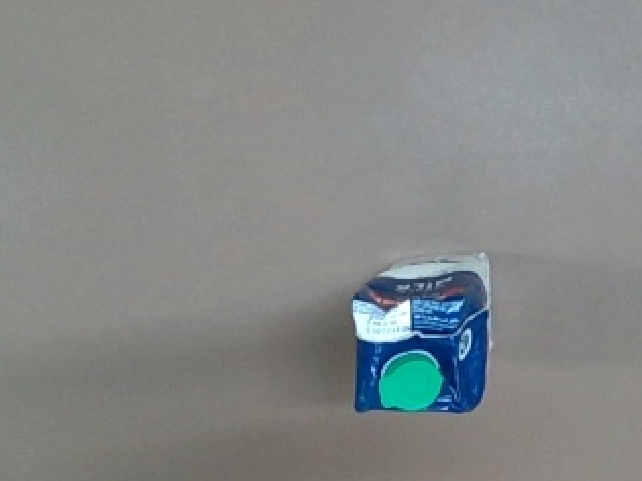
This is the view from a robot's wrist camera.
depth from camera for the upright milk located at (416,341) about 42 cm
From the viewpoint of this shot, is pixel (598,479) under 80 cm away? yes
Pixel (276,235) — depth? about 63 cm
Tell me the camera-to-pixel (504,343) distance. about 61 cm
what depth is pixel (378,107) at about 61 cm
